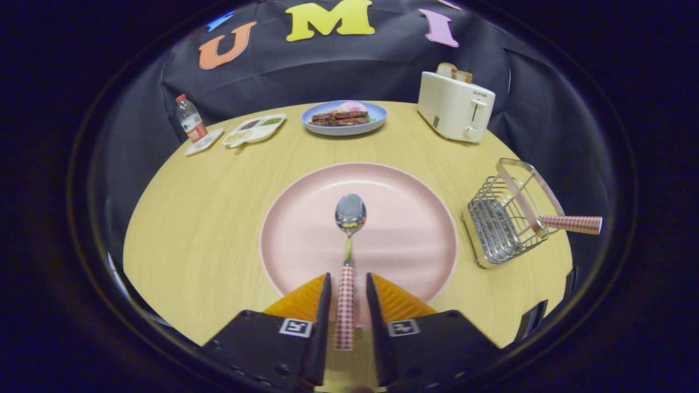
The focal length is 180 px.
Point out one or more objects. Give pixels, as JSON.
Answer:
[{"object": "checked handle", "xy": [570, 224]}]

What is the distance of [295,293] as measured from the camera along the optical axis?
10.1 cm

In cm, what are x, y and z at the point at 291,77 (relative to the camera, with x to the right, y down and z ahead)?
(-24.3, -54.1, 47.9)

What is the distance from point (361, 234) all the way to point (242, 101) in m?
0.790

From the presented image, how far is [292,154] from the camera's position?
29.8cm

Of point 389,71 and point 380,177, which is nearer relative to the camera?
point 380,177

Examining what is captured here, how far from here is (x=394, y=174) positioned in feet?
0.721

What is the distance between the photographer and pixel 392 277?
149mm

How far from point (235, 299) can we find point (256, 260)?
0.214 feet

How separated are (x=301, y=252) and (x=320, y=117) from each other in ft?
1.034

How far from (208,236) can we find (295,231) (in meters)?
0.145

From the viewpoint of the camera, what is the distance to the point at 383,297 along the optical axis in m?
0.099

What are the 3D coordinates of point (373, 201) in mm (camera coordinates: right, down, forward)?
(23, 3, 212)

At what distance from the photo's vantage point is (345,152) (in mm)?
298

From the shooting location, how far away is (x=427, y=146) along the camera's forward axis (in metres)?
0.316

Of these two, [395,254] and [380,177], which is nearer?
[395,254]

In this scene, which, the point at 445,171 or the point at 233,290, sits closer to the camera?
the point at 233,290

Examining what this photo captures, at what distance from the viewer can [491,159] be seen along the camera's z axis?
298 mm
